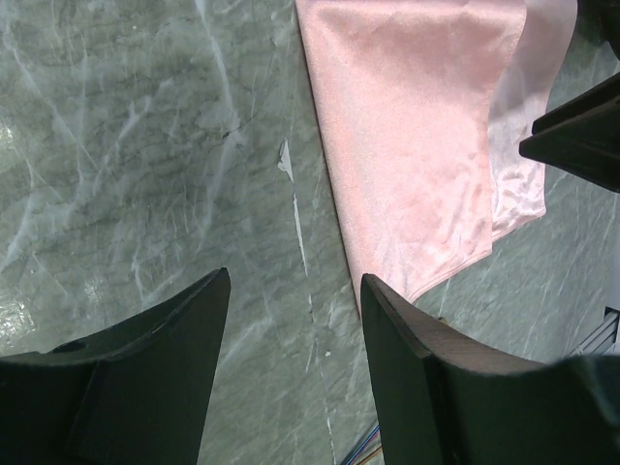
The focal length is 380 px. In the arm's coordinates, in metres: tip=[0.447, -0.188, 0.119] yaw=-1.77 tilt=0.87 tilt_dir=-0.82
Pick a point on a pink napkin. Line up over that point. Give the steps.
Pink napkin: at (410, 75)
Spot straight below the gripper: (206, 234)
Offset right in the picture ≈ 0.156 m
Offset up in the picture ≈ 0.108 m
Picture right, in the arm's axes = (cos(yaw), sin(yaw)) = (cos(-1.77), sin(-1.77)) = (-0.198, -0.980)
Picture up, in the arm's axes = (-sin(yaw), cos(yaw)) = (0.980, -0.198)
Move = offset right × picture right + offset up × picture up = 0.156 × (-0.198, -0.980) + 0.108 × (0.980, -0.198) = (0.075, -0.174) m
New position = tip + move = (0.447, -0.188) + (0.075, -0.174) = (0.522, -0.362) m
Length of the move = √(0.075² + (-0.174)²) = 0.189 m
Already lined up (within 0.02 m)? 0.189 ≥ 0.02, so no
